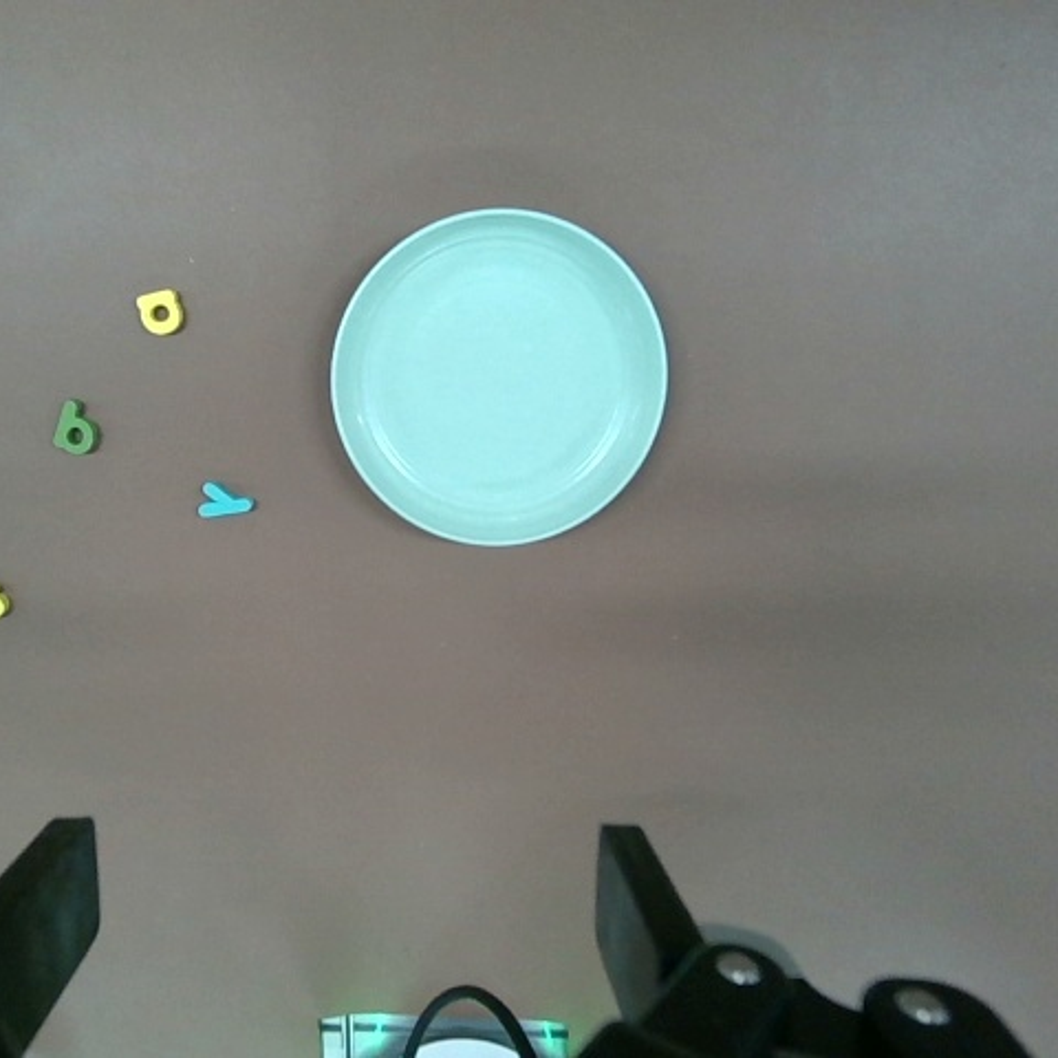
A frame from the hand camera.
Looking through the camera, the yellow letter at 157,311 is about 21 inches away.
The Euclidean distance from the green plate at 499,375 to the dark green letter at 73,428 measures 11 inches.
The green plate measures 8 inches across.
